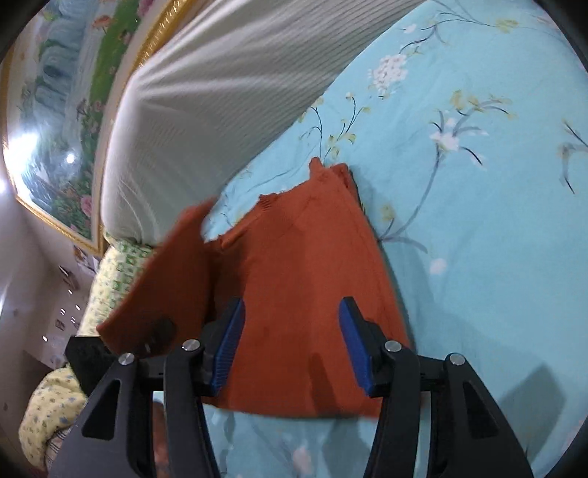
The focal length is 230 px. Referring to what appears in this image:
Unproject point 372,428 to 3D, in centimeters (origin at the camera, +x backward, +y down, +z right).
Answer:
(-10.6, 12.4, 5.3)

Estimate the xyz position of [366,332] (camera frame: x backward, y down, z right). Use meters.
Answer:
(-0.086, 0.038, 0.030)

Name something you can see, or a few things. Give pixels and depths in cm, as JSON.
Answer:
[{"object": "white headboard cushion", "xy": [204, 109], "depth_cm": 36.6}, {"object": "orange sweater", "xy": [304, 295], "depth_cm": 21.0}, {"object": "blue flowered bedsheet", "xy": [479, 183], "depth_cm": 11.7}]

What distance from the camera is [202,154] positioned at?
17.40 inches

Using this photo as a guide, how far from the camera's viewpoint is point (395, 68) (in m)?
0.22

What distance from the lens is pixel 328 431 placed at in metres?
0.13

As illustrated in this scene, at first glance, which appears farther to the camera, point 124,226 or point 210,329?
point 124,226

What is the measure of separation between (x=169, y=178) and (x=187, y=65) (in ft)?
0.91

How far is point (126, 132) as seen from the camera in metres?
0.38

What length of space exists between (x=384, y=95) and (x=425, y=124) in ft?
0.30

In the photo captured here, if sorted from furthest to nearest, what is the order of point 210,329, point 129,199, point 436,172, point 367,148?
point 129,199 → point 367,148 → point 436,172 → point 210,329

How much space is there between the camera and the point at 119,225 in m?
0.61

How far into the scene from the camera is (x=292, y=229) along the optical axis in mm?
266

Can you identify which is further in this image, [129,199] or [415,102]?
[129,199]

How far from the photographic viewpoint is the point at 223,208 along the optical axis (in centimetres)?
47.8

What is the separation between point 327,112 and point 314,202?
0.567ft

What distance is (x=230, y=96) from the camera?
35.1 centimetres

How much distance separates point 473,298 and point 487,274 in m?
0.02
